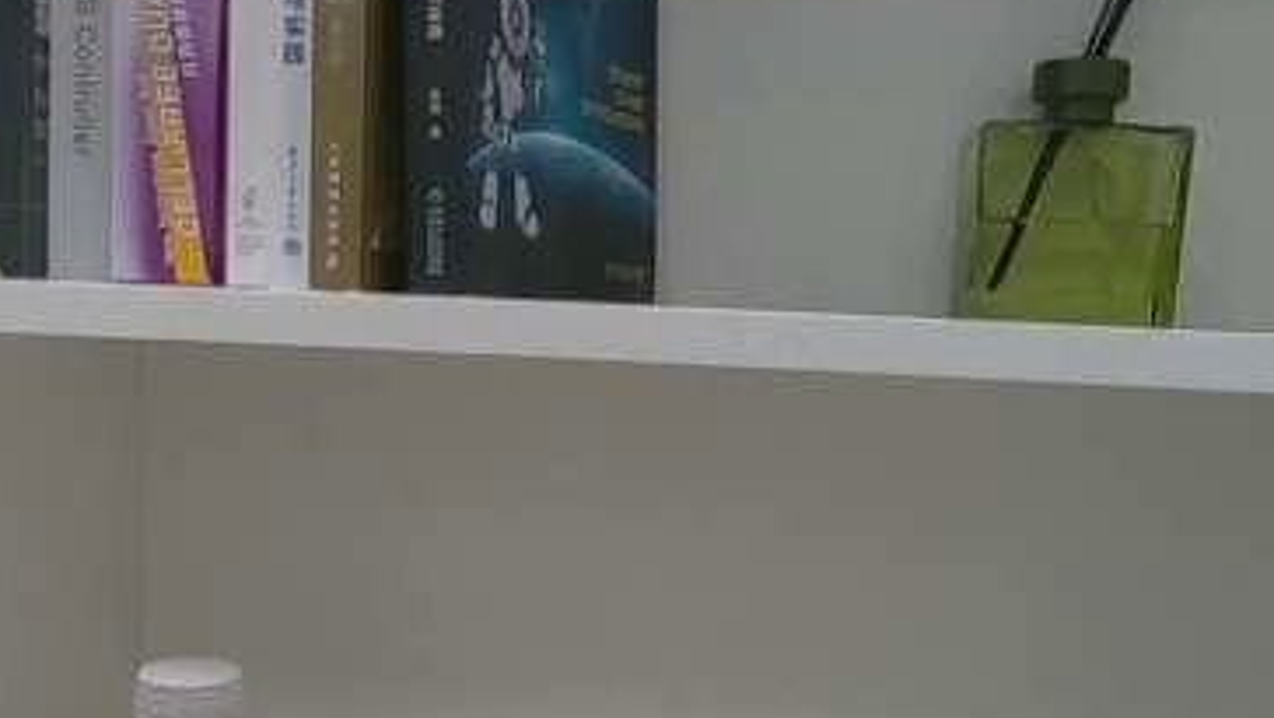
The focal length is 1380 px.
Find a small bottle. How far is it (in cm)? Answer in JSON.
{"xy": [1079, 190], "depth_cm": 58.4}
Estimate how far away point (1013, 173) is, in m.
0.586
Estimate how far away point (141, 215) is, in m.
0.500
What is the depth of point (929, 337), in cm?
41.5
